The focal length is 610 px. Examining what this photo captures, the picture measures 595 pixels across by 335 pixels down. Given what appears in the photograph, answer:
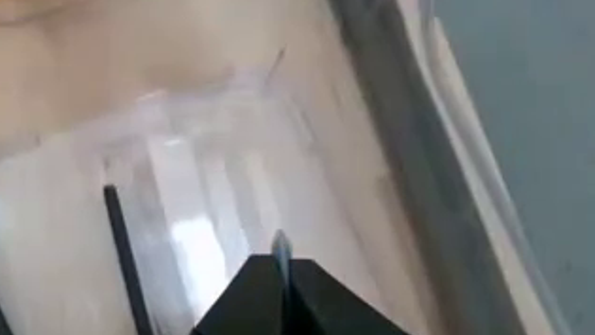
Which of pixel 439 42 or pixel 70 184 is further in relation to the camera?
pixel 439 42

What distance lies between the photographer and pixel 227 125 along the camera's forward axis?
0.260 metres

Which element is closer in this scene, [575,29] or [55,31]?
[55,31]

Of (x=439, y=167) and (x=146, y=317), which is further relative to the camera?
(x=439, y=167)

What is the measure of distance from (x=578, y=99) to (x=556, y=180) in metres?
0.172

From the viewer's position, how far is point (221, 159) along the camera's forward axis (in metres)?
0.255

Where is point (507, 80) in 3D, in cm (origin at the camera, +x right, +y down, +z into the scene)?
(36.9, -15.5, 114.9)

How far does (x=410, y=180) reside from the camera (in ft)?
0.874

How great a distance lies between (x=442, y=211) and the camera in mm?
261

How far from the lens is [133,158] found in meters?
0.246

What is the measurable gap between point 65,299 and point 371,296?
0.120 metres

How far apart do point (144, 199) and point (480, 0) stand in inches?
42.63

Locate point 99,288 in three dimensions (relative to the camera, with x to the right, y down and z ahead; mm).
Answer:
(-76, 46, 227)

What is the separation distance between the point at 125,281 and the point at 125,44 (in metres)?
0.103

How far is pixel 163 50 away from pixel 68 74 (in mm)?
42

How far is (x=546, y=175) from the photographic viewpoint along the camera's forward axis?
3.603 feet

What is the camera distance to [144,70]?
260mm

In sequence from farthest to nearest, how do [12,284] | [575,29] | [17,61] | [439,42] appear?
1. [575,29]
2. [439,42]
3. [17,61]
4. [12,284]

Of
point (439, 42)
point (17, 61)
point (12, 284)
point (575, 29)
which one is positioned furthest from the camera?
point (575, 29)

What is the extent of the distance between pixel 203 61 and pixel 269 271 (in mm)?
185

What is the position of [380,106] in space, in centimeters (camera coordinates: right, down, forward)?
(3.5, -2.6, 27.7)

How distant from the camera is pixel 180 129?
25.5 centimetres

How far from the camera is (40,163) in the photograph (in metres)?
0.237
